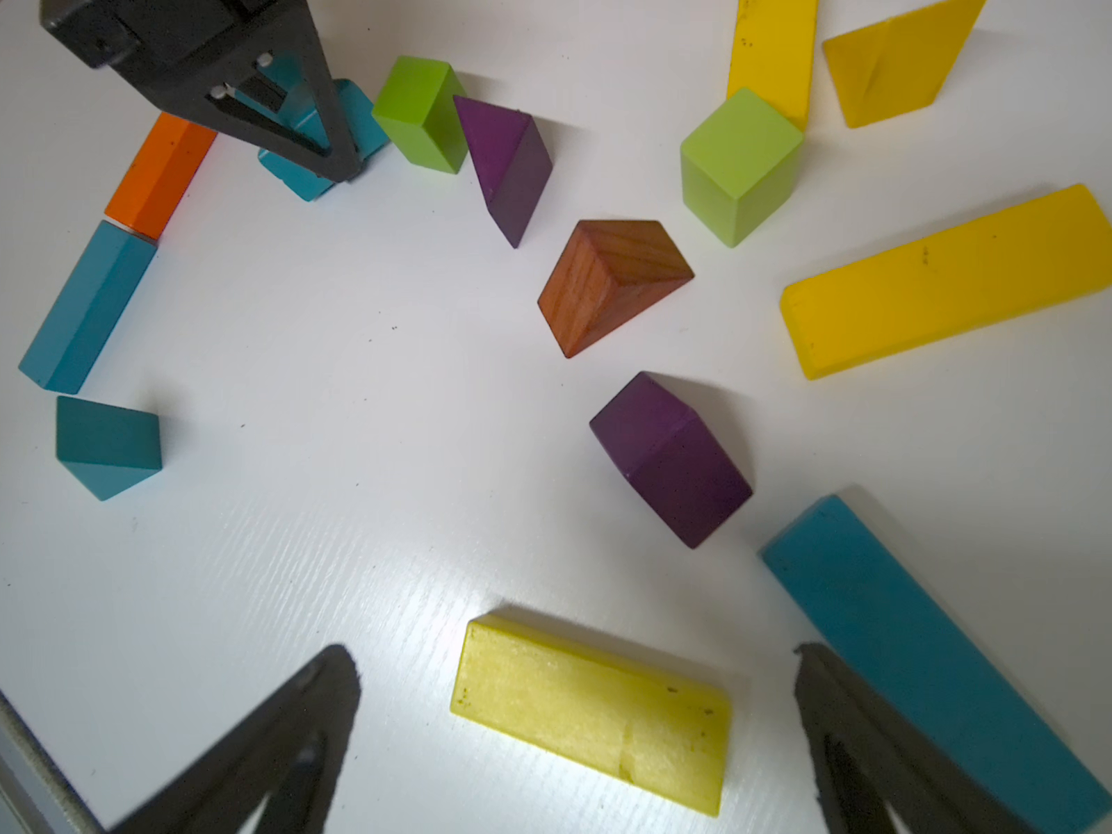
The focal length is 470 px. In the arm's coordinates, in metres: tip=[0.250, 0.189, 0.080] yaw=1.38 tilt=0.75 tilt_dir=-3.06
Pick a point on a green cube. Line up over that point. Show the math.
Green cube: pixel (739, 154)
Where the gripper would land: (621, 618)
Gap right in the picture ≈ 0.048 m
Gap up in the picture ≈ 0.144 m
Picture right, in the arm's axes = (cos(yaw), sin(yaw)) = (cos(1.38), sin(1.38)) = (0.190, 0.982)
Picture up, in the arm's axes = (-sin(yaw), cos(yaw)) = (-0.982, 0.190)
Move = gap right × picture right + gap up × picture up = 0.048 × (0.190, 0.982) + 0.144 × (-0.982, 0.190) = (-0.132, 0.074) m
Goal = tip + move = (0.250, 0.189) + (-0.132, 0.074) = (0.118, 0.263) m
Distance to move = √((-0.132)² + 0.074²) = 0.151 m
Lined up already (within 0.02 m)? 0.151 ≥ 0.02, so no
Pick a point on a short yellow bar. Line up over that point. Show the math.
Short yellow bar: pixel (1040, 253)
Where the gripper would land: (621, 618)
Gap right in the picture ≈ 0.132 m
Gap up in the picture ≈ 0.105 m
Picture right, in the arm's axes = (cos(yaw), sin(yaw)) = (cos(1.38), sin(1.38)) = (0.190, 0.982)
Picture up, in the arm's axes = (-sin(yaw), cos(yaw)) = (-0.982, 0.190)
Move = gap right × picture right + gap up × picture up = 0.132 × (0.190, 0.982) + 0.105 × (-0.982, 0.190) = (-0.078, 0.150) m
Goal = tip + move = (0.250, 0.189) + (-0.078, 0.150) = (0.172, 0.339) m
Distance to move = √((-0.078)² + 0.150²) = 0.169 m
Lined up already (within 0.02 m)? 0.169 ≥ 0.02, so no
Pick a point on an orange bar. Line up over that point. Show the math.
Orange bar: pixel (146, 198)
Where the gripper would land: (621, 618)
Gap right in the picture ≈ -0.259 m
Gap up in the picture ≈ 0.193 m
Picture right, in the arm's axes = (cos(yaw), sin(yaw)) = (cos(1.38), sin(1.38)) = (0.190, 0.982)
Picture up, in the arm's axes = (-sin(yaw), cos(yaw)) = (-0.982, 0.190)
Move = gap right × picture right + gap up × picture up = -0.259 × (0.190, 0.982) + 0.193 × (-0.982, 0.190) = (-0.239, -0.218) m
Goal = tip + move = (0.250, 0.189) + (-0.239, -0.218) = (0.011, -0.029) m
Distance to move = √((-0.239)² + (-0.218)²) = 0.323 m
Lined up already (within 0.02 m)? 0.323 ≥ 0.02, so no
